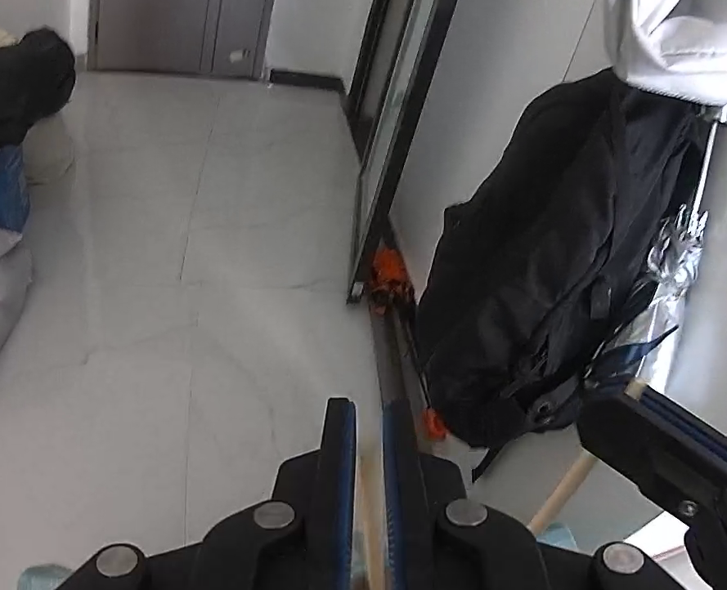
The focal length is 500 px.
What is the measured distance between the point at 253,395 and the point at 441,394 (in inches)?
18.84

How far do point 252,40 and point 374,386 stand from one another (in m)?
1.798

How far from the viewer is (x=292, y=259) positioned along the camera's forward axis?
1.282 meters

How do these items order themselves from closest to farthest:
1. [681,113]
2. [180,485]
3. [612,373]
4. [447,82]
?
[681,113] < [612,373] < [180,485] < [447,82]

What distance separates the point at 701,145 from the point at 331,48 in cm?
210.1

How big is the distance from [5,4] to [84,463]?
146.8 cm

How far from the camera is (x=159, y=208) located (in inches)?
51.55

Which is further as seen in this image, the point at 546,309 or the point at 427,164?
the point at 427,164

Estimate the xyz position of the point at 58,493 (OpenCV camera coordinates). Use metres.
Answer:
(-0.508, 0.330, 0.681)

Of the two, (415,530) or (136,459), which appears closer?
(415,530)

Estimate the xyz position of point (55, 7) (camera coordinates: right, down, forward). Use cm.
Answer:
(-127.1, -118.3, 153.9)

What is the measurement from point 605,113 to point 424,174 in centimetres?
70.5

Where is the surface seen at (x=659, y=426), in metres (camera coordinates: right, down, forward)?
(0.072, 0.032, 0.104)

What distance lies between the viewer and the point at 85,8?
1.749 m

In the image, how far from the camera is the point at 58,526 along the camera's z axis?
640mm

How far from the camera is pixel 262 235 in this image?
1.326 meters

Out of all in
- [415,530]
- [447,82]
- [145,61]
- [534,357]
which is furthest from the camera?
[145,61]

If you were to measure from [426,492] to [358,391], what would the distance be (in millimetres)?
944

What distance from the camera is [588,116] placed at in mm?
428

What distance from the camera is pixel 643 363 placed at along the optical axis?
41.5 centimetres

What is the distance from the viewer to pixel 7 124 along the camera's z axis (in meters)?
0.751

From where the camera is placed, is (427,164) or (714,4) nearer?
(714,4)

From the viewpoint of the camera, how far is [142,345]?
3.155 feet
